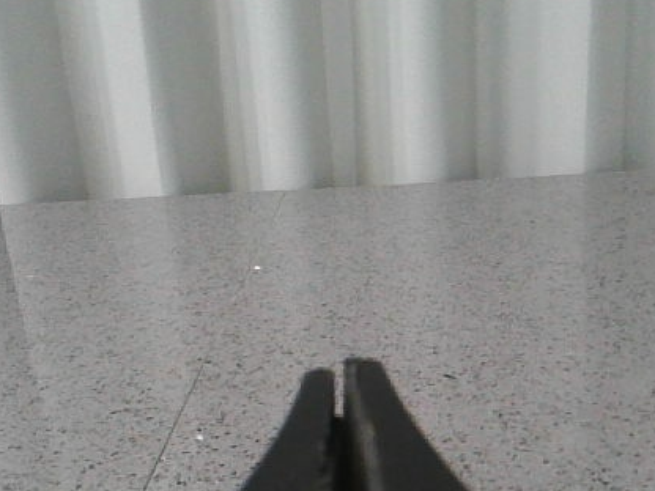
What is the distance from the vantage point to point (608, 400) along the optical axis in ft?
1.115

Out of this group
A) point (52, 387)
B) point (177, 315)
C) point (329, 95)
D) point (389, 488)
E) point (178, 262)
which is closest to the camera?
point (389, 488)

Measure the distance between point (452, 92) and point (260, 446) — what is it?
1.472ft

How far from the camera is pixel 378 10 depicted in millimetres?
669

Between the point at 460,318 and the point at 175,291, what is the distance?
18.5 cm

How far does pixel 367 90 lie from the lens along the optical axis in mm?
704

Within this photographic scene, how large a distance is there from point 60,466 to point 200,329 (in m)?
0.129

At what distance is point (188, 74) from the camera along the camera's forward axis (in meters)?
0.712

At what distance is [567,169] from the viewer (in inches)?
27.93

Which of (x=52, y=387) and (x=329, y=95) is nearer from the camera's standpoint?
(x=52, y=387)

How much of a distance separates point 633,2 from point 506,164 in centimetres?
17.6

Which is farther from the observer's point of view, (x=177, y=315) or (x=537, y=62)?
(x=537, y=62)

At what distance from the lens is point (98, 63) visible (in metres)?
0.706

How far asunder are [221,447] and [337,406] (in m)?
0.090

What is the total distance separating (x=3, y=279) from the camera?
548mm

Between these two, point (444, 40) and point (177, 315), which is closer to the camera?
point (177, 315)

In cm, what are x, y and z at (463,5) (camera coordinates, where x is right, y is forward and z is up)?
(11.9, 67.0, 21.0)

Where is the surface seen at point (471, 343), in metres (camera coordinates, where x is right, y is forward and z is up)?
(0.074, 0.399, -0.050)

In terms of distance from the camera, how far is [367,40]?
26.95 inches

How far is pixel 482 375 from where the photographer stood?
0.368 metres

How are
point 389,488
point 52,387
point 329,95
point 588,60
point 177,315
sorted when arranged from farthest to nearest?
point 329,95, point 588,60, point 177,315, point 52,387, point 389,488

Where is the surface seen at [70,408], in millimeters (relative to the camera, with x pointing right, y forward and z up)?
(-120, 369, -76)

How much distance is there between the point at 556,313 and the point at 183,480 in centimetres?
22.3
